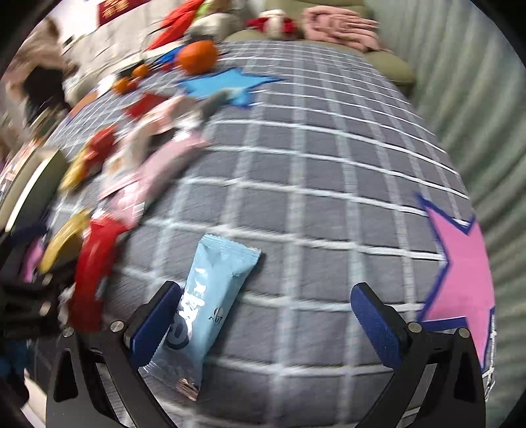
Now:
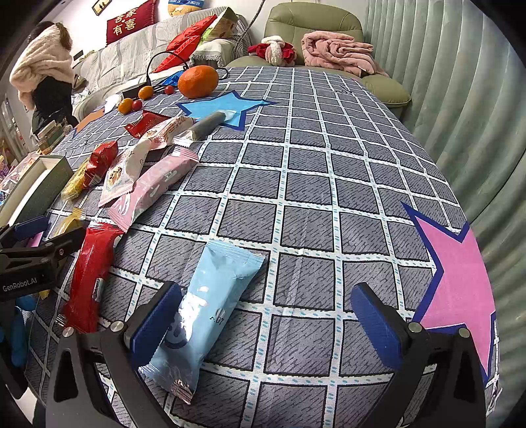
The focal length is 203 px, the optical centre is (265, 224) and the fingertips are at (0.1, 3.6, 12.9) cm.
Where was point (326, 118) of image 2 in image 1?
[335, 97]
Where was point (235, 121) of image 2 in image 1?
[239, 100]
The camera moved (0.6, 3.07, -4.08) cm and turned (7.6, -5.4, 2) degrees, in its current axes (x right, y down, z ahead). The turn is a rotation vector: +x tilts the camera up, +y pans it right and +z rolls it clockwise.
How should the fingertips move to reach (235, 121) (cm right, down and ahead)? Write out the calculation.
Match in image 1: (239, 100)
Lens distortion: too large to triangulate
Depth ~ 23.1 cm
Right of the camera ~ -3.8 cm
Down from the camera ~ -13.0 cm
Offset = (right, down, depth) - fingertips = (-3.8, -13.0, 23.1) - (0.1, 3.6, 12.9) = (-3.9, -16.6, 10.2) cm
Between the fingers? no
